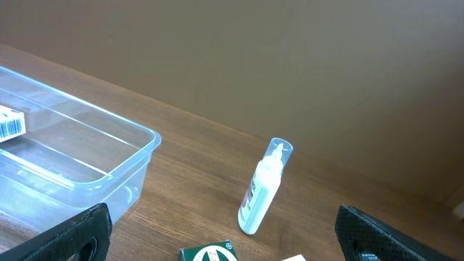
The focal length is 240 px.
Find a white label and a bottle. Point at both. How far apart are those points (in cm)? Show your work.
White label: at (11, 117), depth ≈ 32.6 cm
Bottle: at (263, 188), depth ≈ 29.7 cm
Difference in the image plane ≈ 35.9 cm
Depth difference = 32.6 - 29.7 = 2.9 cm
Straight-line distance = √(difference in the image plane² + depth difference²) = √(35.9² + 2.9²) = 36.0 cm
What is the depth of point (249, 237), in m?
0.329
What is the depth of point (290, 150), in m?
0.304
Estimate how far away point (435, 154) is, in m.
0.565
